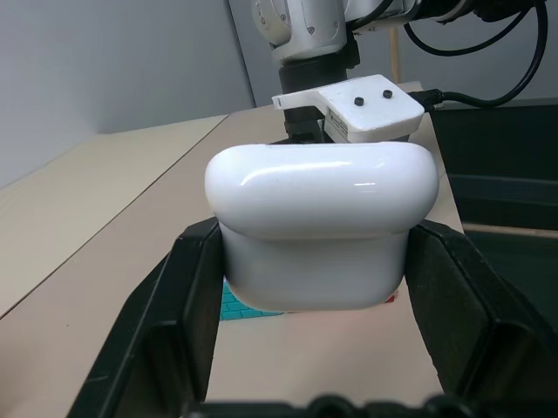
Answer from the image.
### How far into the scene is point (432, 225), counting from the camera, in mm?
Roughly 85 millimeters

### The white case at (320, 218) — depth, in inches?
Roughly 2.9 inches

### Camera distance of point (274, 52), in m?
Roughly 0.247 meters

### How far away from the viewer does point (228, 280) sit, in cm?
Roughly 9.4 centimeters

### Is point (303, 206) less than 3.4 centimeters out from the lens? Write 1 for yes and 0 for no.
0

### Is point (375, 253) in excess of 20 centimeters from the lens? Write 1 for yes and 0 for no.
0

